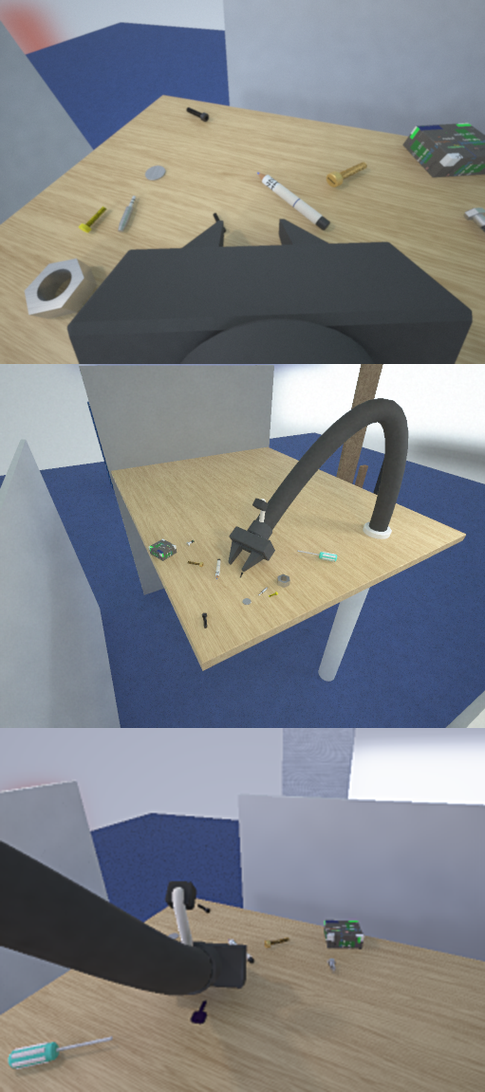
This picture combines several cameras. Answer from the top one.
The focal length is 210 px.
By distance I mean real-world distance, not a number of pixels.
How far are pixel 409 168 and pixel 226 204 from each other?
8.18 inches

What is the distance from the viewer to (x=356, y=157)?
0.244 metres

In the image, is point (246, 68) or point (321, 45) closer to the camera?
point (321, 45)

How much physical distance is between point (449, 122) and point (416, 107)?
3.51 inches

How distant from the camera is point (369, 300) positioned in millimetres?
69

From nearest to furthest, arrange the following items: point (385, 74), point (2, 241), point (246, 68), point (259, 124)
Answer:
point (2, 241), point (259, 124), point (385, 74), point (246, 68)

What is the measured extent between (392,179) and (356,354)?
0.215 meters

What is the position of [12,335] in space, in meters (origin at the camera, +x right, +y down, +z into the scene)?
(-0.151, 0.101, 0.136)

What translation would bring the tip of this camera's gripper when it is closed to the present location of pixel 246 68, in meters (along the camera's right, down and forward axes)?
(0.003, -0.358, 0.408)

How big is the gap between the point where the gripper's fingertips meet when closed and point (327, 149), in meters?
0.148

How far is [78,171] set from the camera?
0.235m

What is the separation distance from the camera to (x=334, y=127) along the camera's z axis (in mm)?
285

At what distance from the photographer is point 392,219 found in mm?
189

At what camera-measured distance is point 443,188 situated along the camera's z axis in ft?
0.695

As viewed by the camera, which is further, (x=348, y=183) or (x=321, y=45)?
(x=321, y=45)

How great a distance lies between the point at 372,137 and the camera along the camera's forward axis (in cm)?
26.9

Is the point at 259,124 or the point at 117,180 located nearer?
the point at 117,180

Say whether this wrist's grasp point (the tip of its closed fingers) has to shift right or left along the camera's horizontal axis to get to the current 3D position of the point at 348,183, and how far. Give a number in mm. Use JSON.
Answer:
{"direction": "right", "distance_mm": 104}

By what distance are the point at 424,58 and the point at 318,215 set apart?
50.9cm

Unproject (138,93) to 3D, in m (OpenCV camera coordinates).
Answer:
(-1.192, -1.021, 2.383)

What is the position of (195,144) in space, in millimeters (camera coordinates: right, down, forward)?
(-61, -49, 266)

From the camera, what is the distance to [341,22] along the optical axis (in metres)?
0.446

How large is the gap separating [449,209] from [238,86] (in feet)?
1.885

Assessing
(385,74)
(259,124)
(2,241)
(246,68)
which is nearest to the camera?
(2,241)

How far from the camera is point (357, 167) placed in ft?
0.713

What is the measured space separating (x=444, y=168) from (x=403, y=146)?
54 mm
